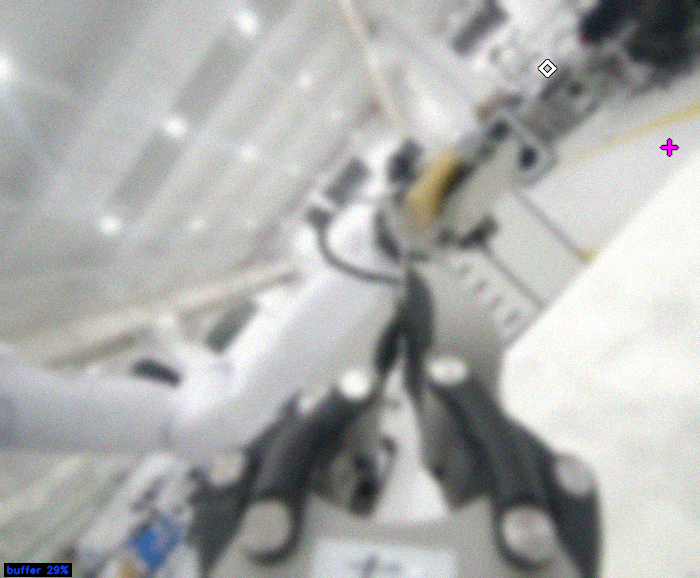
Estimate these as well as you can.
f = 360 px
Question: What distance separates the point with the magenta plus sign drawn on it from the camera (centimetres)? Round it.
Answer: 220 centimeters or so.

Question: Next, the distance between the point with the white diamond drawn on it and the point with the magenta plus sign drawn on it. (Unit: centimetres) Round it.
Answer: Estimated: 408 centimeters.

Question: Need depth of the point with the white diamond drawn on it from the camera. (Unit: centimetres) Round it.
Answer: It's 524 centimeters away.

